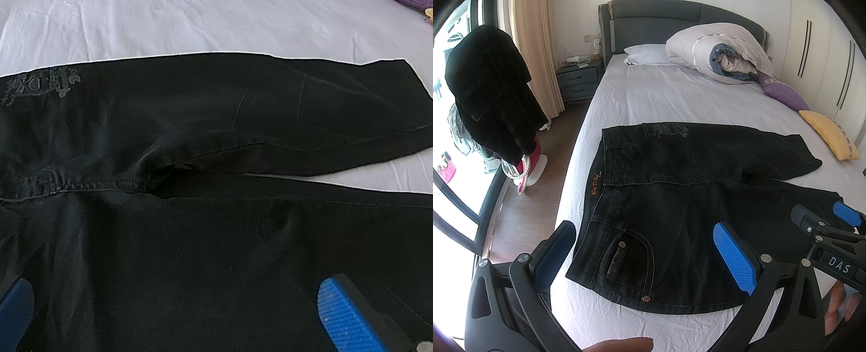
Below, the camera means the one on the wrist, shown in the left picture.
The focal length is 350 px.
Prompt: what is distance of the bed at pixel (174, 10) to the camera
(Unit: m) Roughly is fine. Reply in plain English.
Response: The bed at pixel (174, 10) lies at roughly 0.59 metres from the camera.

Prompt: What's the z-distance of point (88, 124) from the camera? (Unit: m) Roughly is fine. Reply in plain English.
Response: The camera is separated from point (88, 124) by 0.33 metres.

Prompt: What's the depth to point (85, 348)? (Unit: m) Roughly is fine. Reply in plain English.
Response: From the lens, point (85, 348) is about 0.21 metres away.

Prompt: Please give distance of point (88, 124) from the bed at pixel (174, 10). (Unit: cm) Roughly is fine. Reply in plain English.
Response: The segment joining point (88, 124) and the bed at pixel (174, 10) has a length of 36 centimetres.

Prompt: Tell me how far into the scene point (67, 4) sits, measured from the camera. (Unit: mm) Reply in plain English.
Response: The distance from the camera to point (67, 4) is 587 millimetres.

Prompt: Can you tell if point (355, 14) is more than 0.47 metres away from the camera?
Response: yes

